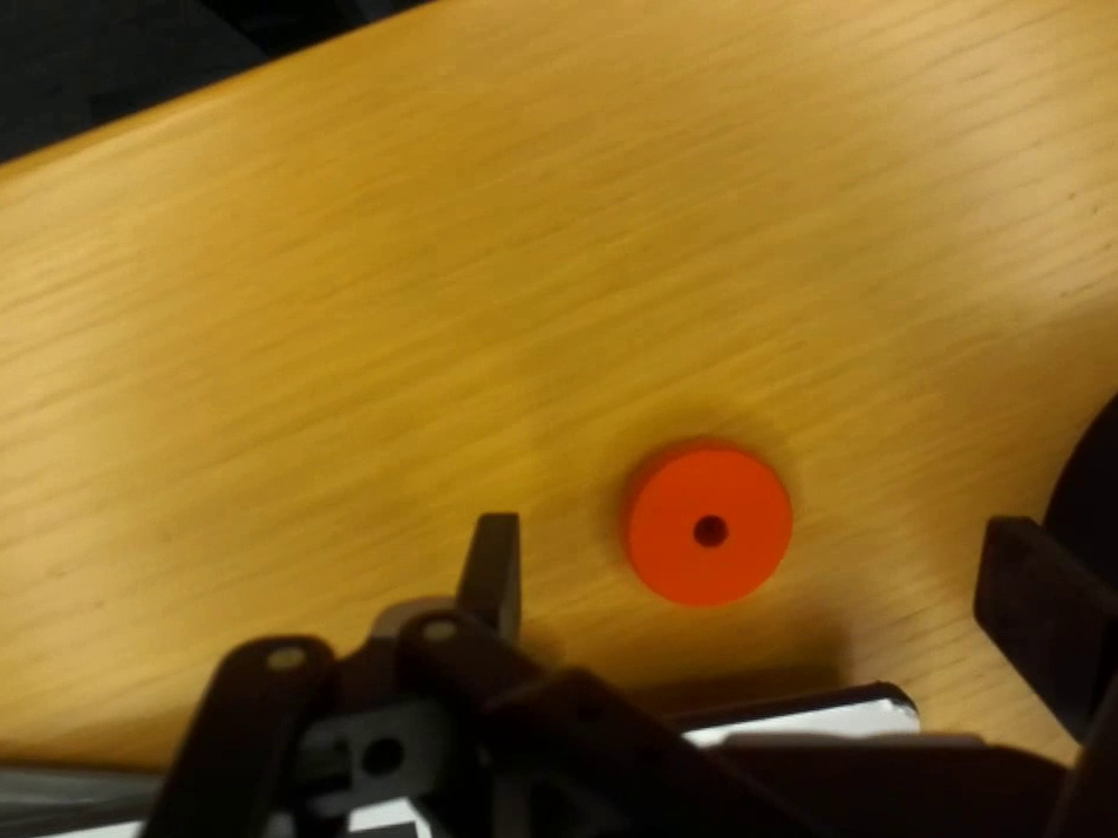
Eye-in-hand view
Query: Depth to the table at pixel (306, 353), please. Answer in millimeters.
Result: approx. 173 millimeters
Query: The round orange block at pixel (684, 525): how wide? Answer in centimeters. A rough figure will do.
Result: approx. 4 centimeters
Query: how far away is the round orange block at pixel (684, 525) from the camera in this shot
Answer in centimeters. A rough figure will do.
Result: approx. 18 centimeters
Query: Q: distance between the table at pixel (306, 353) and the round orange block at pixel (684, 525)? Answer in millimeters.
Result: approx. 85 millimeters
